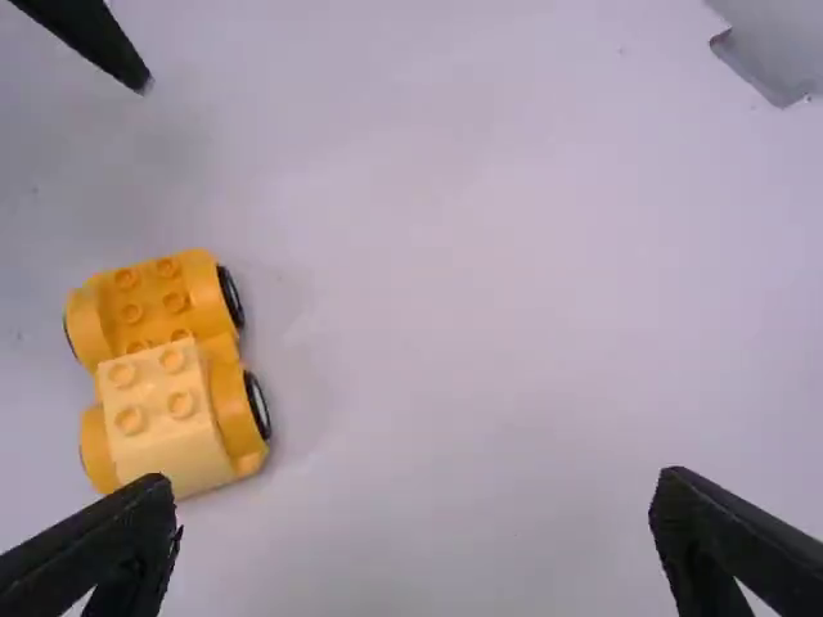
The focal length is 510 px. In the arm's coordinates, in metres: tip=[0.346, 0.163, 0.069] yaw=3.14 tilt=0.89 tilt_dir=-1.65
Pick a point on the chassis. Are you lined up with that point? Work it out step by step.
Chassis: pixel (161, 302)
Spot straight below the gripper: (392, 523)
Gap right in the image ≈ -0.091 m
Gap up in the image ≈ 0.078 m
Image right, in the arm's axes = (cos(yaw), sin(yaw)) = (cos(3.14), sin(3.14)) = (-1.000, 0.002)
Image up, in the arm's axes = (-sin(yaw), cos(yaw)) = (-0.002, -1.000)
Move = gap right · image right + gap up · image up = -0.091 · (-1.000, 0.002) + 0.078 · (-0.002, -1.000) = (0.091, -0.078) m
Goal = tip + move = (0.346, 0.163) + (0.091, -0.078) = (0.437, 0.085) m
Length of the move = √(0.091² + (-0.078)²) = 0.120 m
Lined up (within 0.02 m)? 0.120 ≥ 0.02, so no
